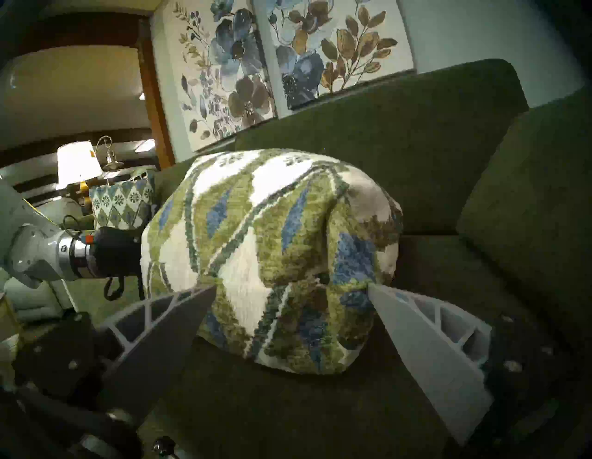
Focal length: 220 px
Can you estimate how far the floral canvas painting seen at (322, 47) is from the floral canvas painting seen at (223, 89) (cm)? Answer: 67.0 cm.
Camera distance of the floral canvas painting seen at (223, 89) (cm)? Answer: 129.1 cm.
